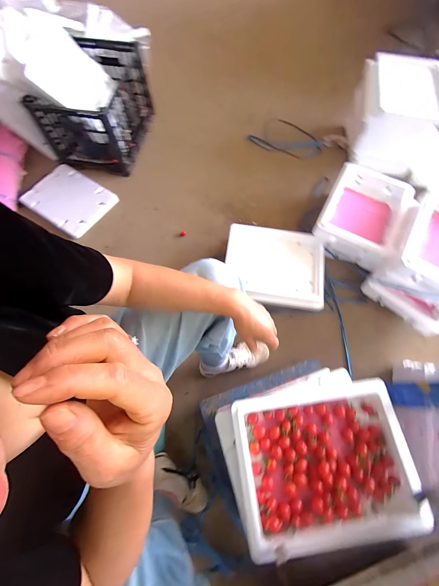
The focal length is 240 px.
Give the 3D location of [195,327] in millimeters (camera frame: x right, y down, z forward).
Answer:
(-49, 72, 502)

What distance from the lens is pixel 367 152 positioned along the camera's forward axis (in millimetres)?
1096

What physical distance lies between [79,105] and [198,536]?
1.48 metres

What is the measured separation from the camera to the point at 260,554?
1.440 feet

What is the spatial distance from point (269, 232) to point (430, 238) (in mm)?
557

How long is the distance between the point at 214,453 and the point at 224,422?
0.21 m

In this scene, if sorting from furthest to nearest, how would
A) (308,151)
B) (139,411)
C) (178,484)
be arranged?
(308,151) → (178,484) → (139,411)

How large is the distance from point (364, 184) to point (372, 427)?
2.992ft

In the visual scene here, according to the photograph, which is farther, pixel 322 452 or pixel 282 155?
pixel 282 155

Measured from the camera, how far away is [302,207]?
3.588ft

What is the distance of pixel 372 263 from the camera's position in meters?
0.89

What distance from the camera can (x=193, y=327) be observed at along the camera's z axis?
1.639ft

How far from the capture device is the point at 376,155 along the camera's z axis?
1.09 metres

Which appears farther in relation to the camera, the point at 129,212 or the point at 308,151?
the point at 308,151

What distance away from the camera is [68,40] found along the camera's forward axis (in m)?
1.02

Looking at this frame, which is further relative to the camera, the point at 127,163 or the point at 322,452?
the point at 127,163

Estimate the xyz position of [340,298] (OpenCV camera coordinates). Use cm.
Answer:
(47.2, 2.2, 95.1)

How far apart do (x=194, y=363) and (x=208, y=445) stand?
0.25 meters

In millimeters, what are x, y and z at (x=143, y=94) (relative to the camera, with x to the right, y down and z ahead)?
(-374, -978, 1204)

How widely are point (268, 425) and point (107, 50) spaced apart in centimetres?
160.4

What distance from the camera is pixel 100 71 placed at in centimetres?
101.6

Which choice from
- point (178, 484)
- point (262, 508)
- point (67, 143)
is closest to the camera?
point (262, 508)

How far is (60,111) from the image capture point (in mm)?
919
